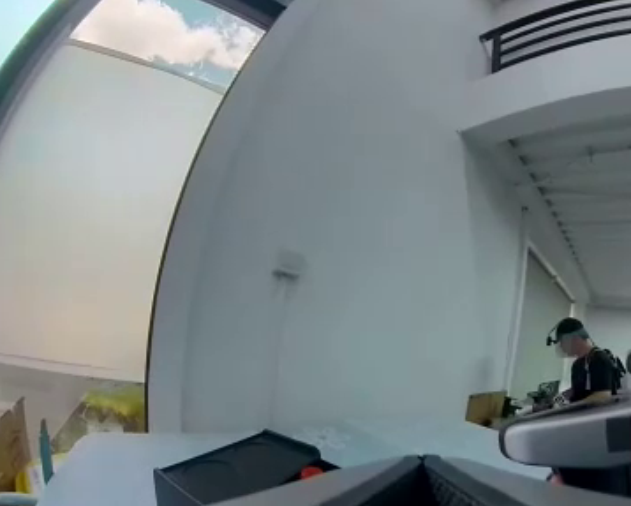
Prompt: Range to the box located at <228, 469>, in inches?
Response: 13.6

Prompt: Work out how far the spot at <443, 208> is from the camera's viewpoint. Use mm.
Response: 1342

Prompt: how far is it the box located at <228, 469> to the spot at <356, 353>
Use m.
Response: 0.729

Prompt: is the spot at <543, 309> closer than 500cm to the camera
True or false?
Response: True

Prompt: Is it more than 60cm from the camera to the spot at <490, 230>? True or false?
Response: True

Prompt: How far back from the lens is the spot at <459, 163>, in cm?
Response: 145.8

